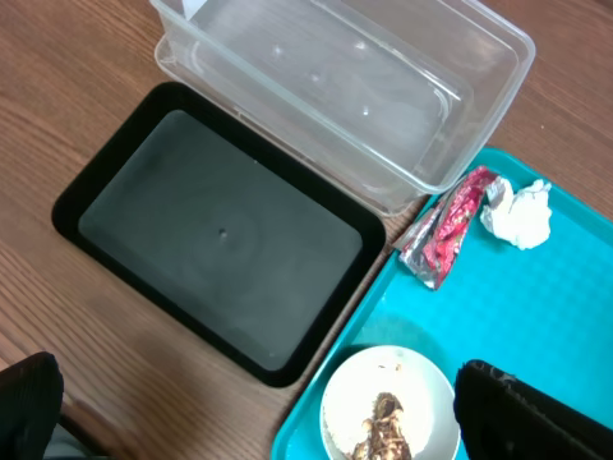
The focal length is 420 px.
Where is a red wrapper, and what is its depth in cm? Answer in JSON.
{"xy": [428, 244], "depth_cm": 40.1}
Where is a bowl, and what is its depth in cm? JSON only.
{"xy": [385, 369], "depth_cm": 38.4}
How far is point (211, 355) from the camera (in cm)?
38.9
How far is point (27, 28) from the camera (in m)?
0.448
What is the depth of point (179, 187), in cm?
42.2
